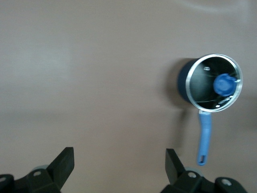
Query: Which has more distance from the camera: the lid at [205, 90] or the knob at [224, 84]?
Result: The more distant is the lid.
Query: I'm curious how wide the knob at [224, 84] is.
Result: It's about 6.2 cm across.
